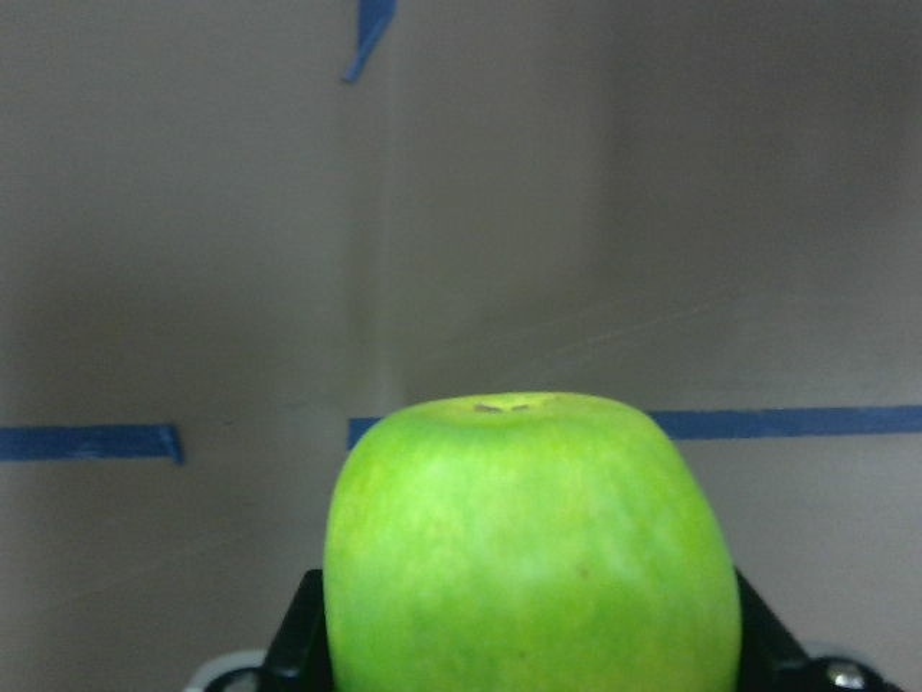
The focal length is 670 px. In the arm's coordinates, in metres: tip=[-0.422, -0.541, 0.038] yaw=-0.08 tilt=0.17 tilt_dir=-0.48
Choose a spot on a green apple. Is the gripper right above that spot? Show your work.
Green apple: at (526, 541)
Where the gripper would land: (516, 588)
Error right in the image ≈ -0.004 m
Error up in the image ≈ 0.023 m
Image right, in the arm's axes = (cos(yaw), sin(yaw)) = (cos(-0.08), sin(-0.08)) = (0.997, -0.080)
Image up, in the arm's axes = (-sin(yaw), cos(yaw)) = (0.080, 0.997)
Move = error right × image right + error up × image up = -0.004 × (0.997, -0.080) + 0.023 × (0.080, 0.997) = (-0.002, 0.023) m
Goal = tip + move = (-0.422, -0.541) + (-0.002, 0.023) = (-0.424, -0.518) m
Distance to move = √((-0.002)² + 0.023²) = 0.023 m
Lined up (within 0.02 m)? 0.023 ≥ 0.02, so no
